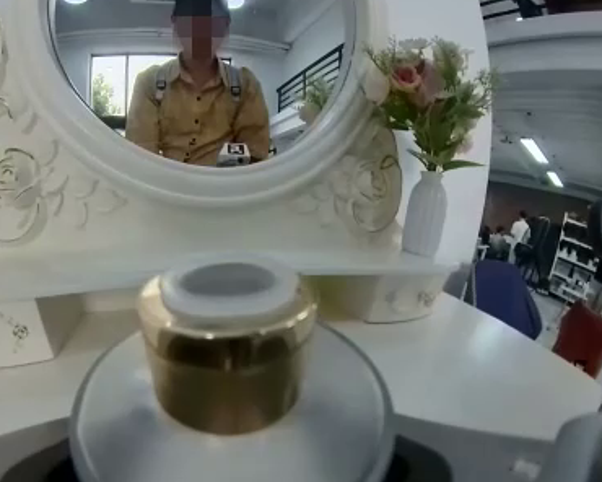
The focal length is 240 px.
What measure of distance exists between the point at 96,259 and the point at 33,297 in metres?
0.090

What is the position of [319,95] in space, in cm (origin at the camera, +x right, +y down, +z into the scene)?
(4.4, -25.7, 42.8)

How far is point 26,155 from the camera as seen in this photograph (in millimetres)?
164

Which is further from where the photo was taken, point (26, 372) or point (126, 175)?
point (126, 175)

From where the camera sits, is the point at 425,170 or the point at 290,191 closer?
the point at 290,191

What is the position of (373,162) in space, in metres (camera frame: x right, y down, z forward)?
(0.119, -0.126, 0.409)

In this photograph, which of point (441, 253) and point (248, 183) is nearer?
point (248, 183)

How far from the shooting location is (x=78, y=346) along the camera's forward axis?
0.170 metres

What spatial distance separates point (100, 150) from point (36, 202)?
10.4 cm

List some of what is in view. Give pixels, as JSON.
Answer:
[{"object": "small container", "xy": [228, 396]}]

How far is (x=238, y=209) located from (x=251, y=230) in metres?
0.035

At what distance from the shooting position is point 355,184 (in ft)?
1.308

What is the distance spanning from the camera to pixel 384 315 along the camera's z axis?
13.37 inches

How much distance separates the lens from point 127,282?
16.2cm

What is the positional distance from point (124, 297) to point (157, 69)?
0.939m

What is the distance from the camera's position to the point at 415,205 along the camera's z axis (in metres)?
0.394

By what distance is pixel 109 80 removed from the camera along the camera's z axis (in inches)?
102.41

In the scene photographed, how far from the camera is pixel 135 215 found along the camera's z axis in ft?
0.833
